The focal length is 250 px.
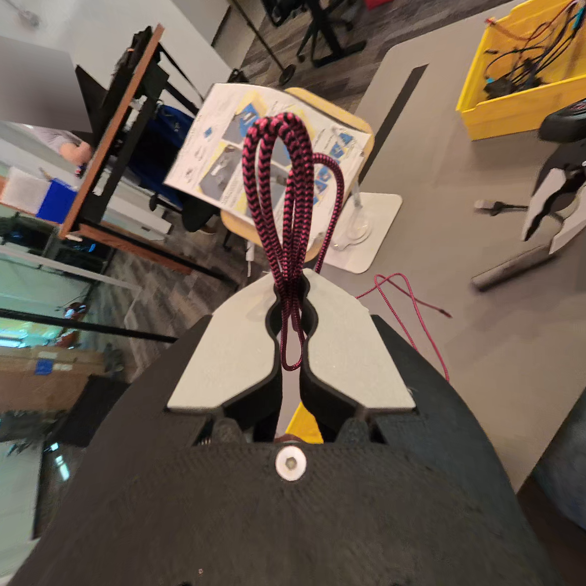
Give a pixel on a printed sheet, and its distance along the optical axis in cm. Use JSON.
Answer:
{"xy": [222, 158], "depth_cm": 55.7}

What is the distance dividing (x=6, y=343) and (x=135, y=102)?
4.760 metres

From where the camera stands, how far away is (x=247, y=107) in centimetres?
55.2

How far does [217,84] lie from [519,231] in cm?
74.2

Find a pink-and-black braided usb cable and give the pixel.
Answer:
(279, 177)

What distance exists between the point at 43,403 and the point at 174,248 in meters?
2.361

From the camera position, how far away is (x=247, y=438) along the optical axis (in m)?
0.313

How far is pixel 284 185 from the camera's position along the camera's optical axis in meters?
0.535

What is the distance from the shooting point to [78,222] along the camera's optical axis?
145.7 centimetres

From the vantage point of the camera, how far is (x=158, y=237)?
3933 millimetres

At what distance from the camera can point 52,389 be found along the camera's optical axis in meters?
2.862

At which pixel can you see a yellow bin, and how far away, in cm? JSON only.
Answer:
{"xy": [520, 73], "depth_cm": 51.5}

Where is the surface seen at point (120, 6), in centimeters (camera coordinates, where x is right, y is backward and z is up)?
(-214.7, -306.3, 357.3)

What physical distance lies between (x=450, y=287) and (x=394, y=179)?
1.117ft

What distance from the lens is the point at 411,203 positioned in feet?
1.985

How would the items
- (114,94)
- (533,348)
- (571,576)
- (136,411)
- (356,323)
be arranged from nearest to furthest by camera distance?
(136,411), (356,323), (533,348), (571,576), (114,94)

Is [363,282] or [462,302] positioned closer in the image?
[462,302]

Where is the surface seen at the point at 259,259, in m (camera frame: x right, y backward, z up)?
(-0.286, -2.126, 0.289)

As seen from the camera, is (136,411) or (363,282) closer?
(136,411)

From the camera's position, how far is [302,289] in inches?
4.74
